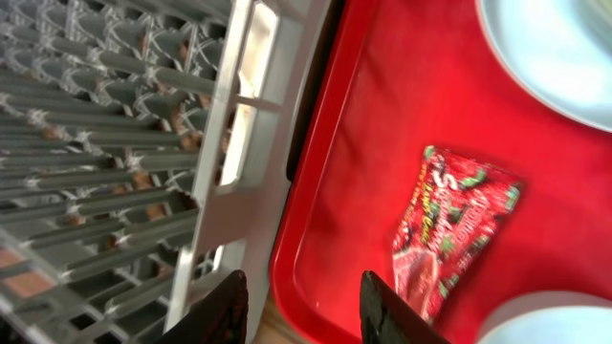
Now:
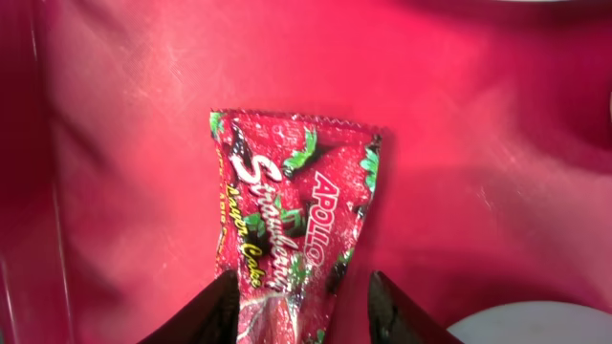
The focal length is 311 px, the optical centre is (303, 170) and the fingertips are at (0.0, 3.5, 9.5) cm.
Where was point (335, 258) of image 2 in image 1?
[473, 241]
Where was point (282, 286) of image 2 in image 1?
[435, 249]
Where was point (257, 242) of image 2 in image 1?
[431, 218]
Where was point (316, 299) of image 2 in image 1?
[454, 261]
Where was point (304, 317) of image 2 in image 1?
[443, 269]
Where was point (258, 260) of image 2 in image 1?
[429, 228]
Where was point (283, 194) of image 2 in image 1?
[454, 197]
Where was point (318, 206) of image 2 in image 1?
[472, 210]
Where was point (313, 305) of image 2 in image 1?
[451, 263]
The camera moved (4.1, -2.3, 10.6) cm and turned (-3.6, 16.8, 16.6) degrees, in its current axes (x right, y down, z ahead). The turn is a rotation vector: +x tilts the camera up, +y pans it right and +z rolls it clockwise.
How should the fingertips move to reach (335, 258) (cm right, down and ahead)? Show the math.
Same point in image 1: (473, 241)
Lens distortion: small
Corrected for the turn = (473, 241) rotated by (3.6, -16.8, -16.6) degrees = (377, 181)
Shift in y = 181 - 258 = -77 px
Pixels from centre = 181 - 170 = 11 px
Depth = (focal length * move down - pixels from centre * move ahead) / shift = (311 * (-2.3) - 11 * 10.6) / (-77) = (-715.3 - 116.6) / (-77) = -831.9 / (-77) = 10.8 cm
Right of the camera = (x - centre x) * depth / focal length = (335 - 303) * 10.8 / 311 = 1.1 cm
Down from the camera = (y - centre y) * depth / focal length = (258 - 170) * 10.8 / 311 = 3.1 cm
Offset = (right, down, depth) - fingertips = (1.1, 3.1, 10.8) - (0.0, 3.5, 9.5) = (1.1, -0.4, 1.3) cm
If I closed now, would that point be between the fingertips? maybe
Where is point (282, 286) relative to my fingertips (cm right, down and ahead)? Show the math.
Same point in image 1: (435, 249)
Lens distortion: small
Corrected for the turn = (435, 249) rotated by (3.6, -16.8, -16.6) degrees = (350, 198)
Shift in y = 198 - 286 = -88 px
Pixels from centre = 198 - 170 = 28 px
Depth = (focal length * move down - pixels from centre * move ahead) / shift = (311 * (-2.3) - 28 * 10.6) / (-88) = (-715.3 - 296.8) / (-88) = -1012.1 / (-88) = 11.5 cm
Right of the camera = (x - centre x) * depth / focal length = (282 - 303) * 11.5 / 311 = -0.8 cm
Down from the camera = (y - centre y) * depth / focal length = (286 - 170) * 11.5 / 311 = 4.3 cm
Offset = (right, down, depth) - fingertips = (-0.8, 4.3, 11.5) - (0.0, 3.5, 9.5) = (-0.8, 0.8, 2.0) cm
If I closed now, would that point be between the fingertips? no
